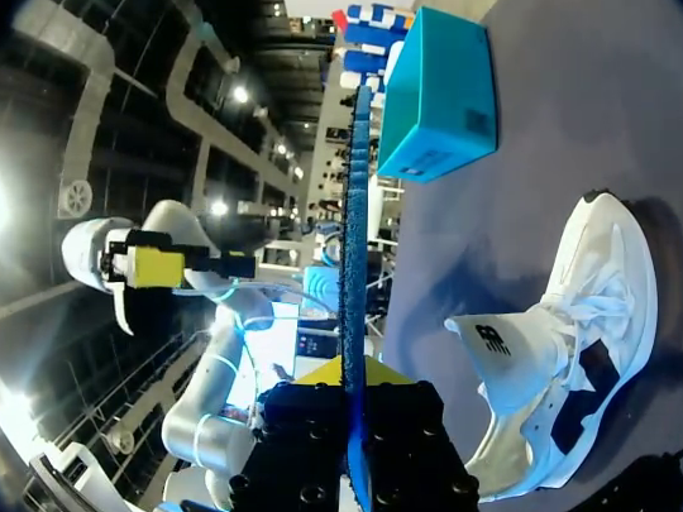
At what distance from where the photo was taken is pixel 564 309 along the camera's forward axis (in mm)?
126

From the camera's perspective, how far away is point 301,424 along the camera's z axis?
0.068m

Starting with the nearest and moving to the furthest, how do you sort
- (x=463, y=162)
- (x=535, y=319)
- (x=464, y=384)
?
1. (x=535, y=319)
2. (x=464, y=384)
3. (x=463, y=162)

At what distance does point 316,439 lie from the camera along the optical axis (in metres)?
0.063

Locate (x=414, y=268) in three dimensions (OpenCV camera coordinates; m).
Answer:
(0.210, 0.036, 0.749)

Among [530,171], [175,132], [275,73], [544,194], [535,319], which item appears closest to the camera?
[535,319]

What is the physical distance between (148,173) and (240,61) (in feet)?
13.958

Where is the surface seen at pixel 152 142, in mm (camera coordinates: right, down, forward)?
(-3849, -2290, 4016)

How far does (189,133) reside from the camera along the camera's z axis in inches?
195.93

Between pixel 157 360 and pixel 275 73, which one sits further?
pixel 275 73

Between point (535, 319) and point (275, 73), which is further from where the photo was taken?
point (275, 73)

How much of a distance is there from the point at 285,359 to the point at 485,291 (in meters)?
1.765

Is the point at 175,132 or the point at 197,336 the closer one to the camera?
the point at 175,132

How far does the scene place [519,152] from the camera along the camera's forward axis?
0.297m

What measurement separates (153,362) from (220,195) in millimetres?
4613

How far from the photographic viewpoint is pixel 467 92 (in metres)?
0.339

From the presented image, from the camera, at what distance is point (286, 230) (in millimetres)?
6897

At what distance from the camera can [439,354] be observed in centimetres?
50.3

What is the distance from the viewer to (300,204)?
287.02 inches

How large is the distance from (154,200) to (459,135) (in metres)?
5.947

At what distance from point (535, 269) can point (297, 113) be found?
8244 millimetres

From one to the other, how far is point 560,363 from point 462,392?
32.3 centimetres

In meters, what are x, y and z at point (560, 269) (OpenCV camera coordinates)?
(0.170, 0.010, 0.156)
